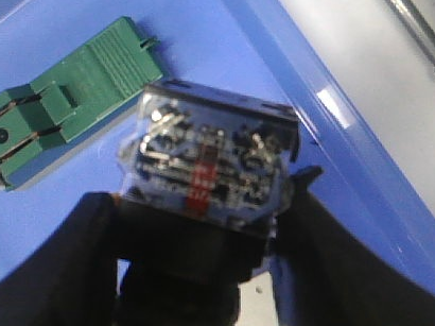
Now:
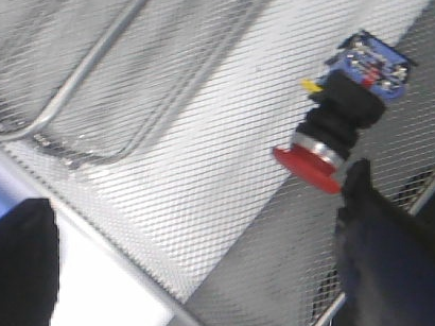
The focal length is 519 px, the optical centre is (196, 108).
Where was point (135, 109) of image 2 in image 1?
out of view
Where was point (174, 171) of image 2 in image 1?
out of view
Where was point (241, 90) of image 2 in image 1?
out of view
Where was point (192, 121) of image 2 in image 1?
out of view
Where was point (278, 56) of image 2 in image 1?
out of view
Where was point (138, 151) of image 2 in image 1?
out of view
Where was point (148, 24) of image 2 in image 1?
out of view
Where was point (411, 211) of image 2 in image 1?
out of view
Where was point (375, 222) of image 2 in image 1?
on the gripper
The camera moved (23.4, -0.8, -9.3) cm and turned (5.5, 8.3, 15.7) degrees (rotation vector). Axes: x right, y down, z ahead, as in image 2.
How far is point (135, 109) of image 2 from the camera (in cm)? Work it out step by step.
Same point in image 1: out of view, so can't triangulate
Depth by eye ≈ 38.9 cm
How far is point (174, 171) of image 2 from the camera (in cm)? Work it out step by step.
Same point in image 1: out of view, so can't triangulate
Depth by eye ≈ 38.4 cm
